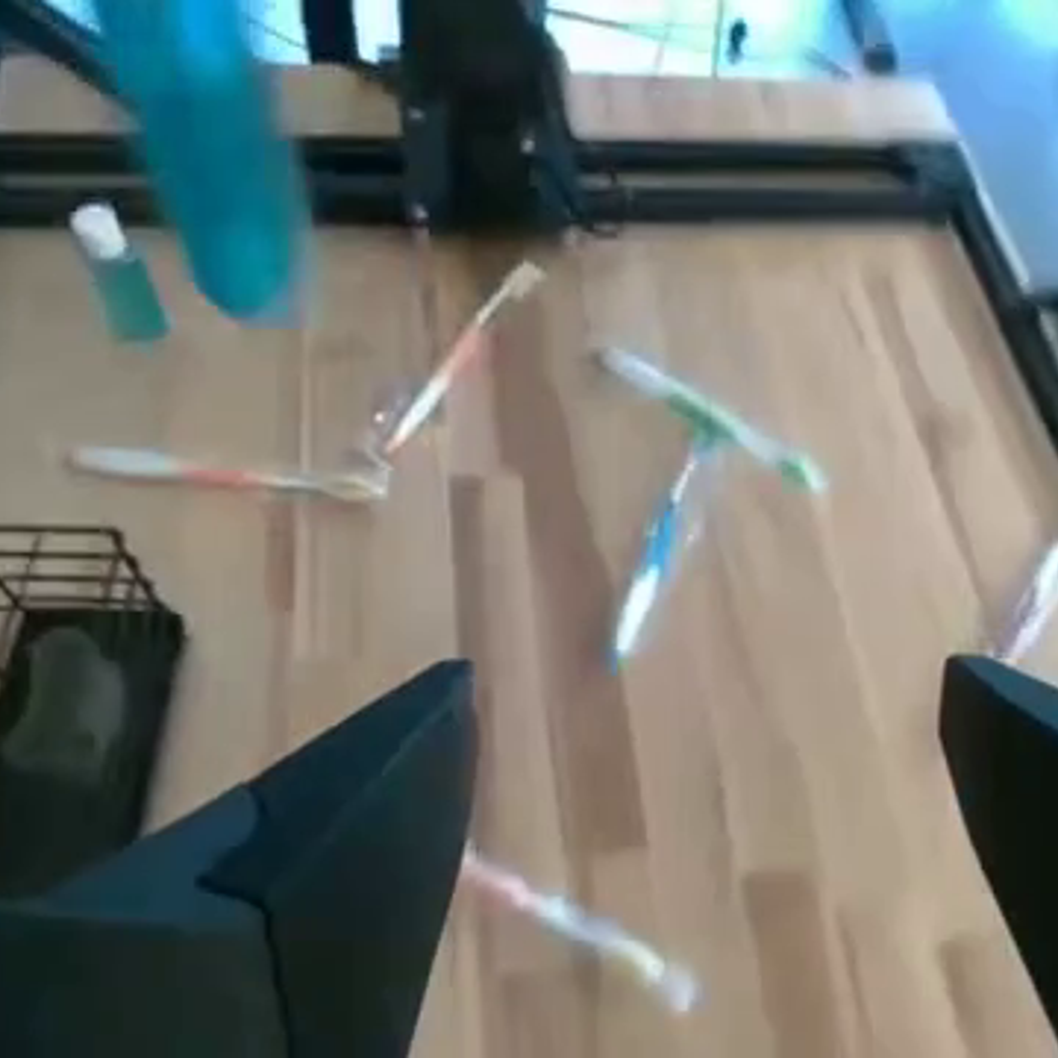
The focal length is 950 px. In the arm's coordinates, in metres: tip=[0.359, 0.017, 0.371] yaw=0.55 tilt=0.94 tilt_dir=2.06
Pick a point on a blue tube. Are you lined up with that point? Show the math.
Blue tube: pixel (177, 48)
Where the gripper would land if it went straight down: (593, 1025)
Offset right in the picture: about -0.076 m
Offset up in the picture: about 0.081 m
Picture right, in the arm's axes = (cos(yaw), sin(yaw)) = (cos(0.55), sin(0.55)) = (0.853, 0.523)
Picture up, in the arm's axes = (-sin(yaw), cos(yaw)) = (-0.523, 0.853)
Move = offset right * picture right + offset up * picture up = -0.076 * (0.853, 0.523) + 0.081 * (-0.523, 0.853) = (-0.107, 0.029) m
Target = tip + move = (0.359, 0.017) + (-0.107, 0.029) = (0.252, 0.046) m
Length of the move = sqrt((-0.107)^2 + 0.029^2) = 0.111 m
Lined up (within 0.02 m)? 0.111 >= 0.02, so no
